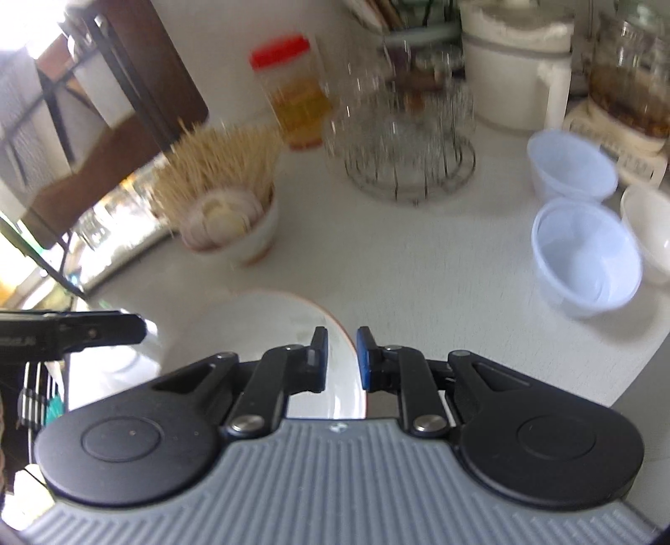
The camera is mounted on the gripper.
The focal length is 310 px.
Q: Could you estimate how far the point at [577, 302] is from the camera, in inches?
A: Seen from the camera, the point at [577, 302] lies at a depth of 7in.
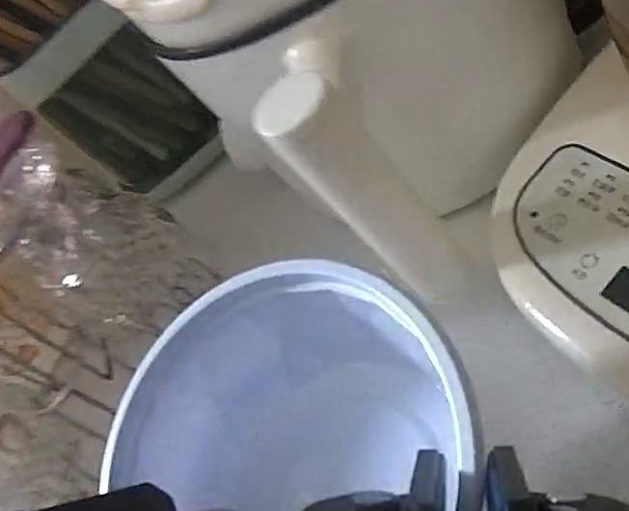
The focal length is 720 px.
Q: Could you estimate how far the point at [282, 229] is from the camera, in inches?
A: Seen from the camera, the point at [282, 229] lies at a depth of 15in.
